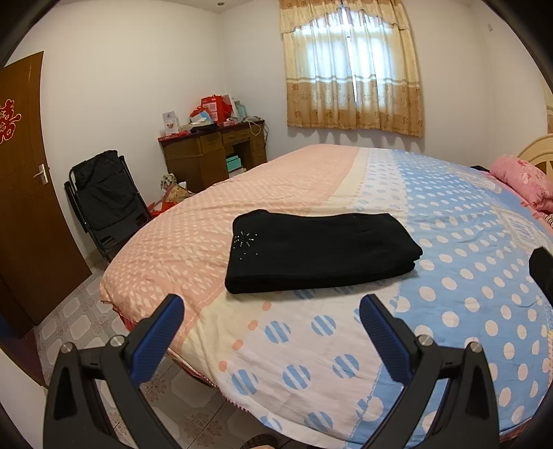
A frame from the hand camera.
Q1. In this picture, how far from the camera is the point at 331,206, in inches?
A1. 19.6 inches

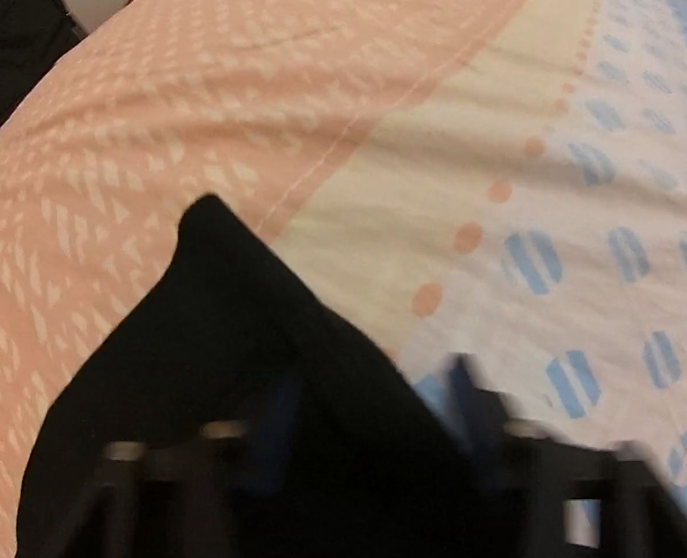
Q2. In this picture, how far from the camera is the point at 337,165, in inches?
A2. 5.8 inches

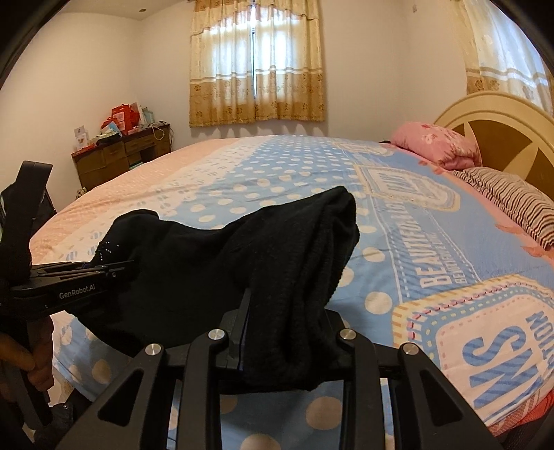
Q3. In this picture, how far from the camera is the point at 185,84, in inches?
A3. 73.5 inches

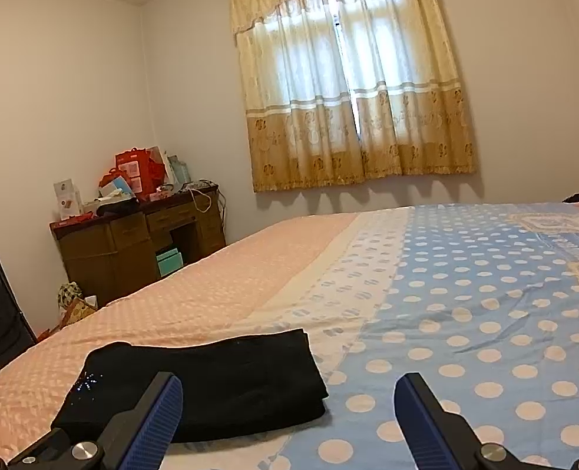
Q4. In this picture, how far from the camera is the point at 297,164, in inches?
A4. 97.6 inches

